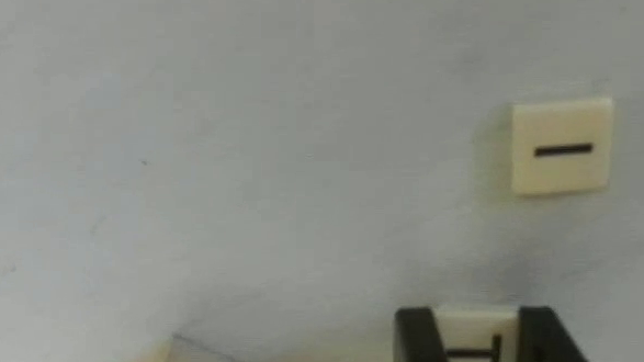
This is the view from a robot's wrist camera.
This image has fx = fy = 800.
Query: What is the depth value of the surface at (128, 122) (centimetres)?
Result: About 16 centimetres
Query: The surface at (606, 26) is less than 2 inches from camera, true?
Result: No
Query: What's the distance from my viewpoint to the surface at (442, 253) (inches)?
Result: About 7 inches
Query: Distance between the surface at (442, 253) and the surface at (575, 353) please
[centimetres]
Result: About 4 centimetres
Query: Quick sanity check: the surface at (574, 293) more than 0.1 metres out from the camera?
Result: Yes
